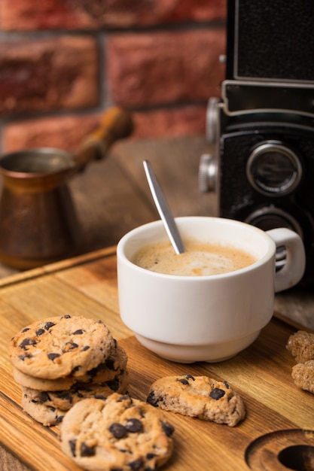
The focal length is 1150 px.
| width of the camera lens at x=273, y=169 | 35 mm. |
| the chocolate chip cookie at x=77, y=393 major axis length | 56 mm. |
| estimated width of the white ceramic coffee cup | 82 mm. |
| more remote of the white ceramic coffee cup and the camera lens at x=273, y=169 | The camera lens. |
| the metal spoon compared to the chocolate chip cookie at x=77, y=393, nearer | The chocolate chip cookie. |
